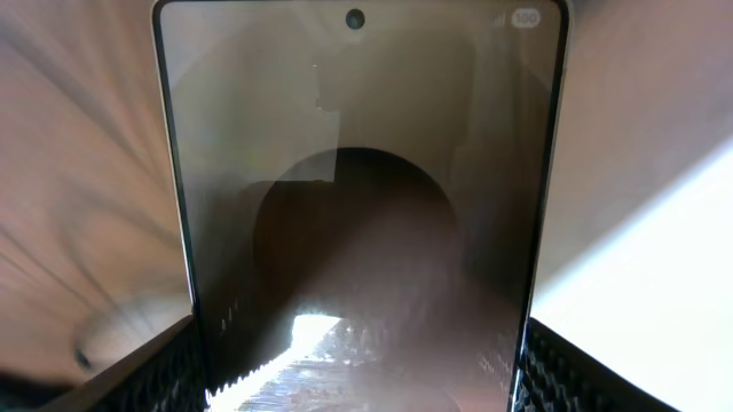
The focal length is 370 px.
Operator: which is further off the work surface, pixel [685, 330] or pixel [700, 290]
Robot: Pixel [685, 330].
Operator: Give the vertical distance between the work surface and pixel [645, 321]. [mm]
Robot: 118 mm.
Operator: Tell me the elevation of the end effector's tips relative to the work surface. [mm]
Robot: 122 mm.
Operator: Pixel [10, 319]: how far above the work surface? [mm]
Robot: 0 mm.
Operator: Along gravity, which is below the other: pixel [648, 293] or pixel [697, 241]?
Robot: Pixel [697, 241].
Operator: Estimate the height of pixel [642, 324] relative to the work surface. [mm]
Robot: 120 mm.
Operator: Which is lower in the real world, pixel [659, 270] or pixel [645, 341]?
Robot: Pixel [659, 270].
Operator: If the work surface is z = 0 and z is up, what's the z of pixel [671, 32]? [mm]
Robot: 0 mm.
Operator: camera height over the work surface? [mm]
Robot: 144 mm.
